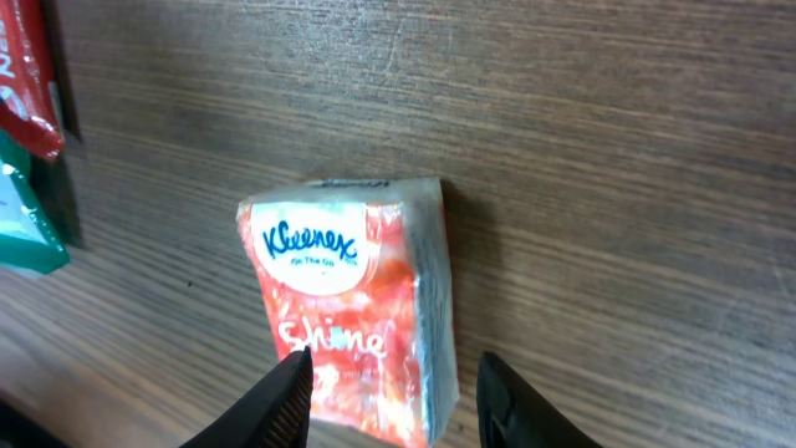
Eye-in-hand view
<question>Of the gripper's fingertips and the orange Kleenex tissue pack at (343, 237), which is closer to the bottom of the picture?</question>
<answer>The gripper's fingertips are nearer the bottom of the picture than the orange Kleenex tissue pack at (343, 237).</answer>
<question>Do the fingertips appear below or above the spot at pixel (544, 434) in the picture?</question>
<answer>In the picture, the fingertips are above the spot at pixel (544, 434).</answer>
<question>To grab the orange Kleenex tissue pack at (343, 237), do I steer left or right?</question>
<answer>left</answer>
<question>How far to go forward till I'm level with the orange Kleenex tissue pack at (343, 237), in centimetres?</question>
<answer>Close to 1.6 centimetres.</answer>
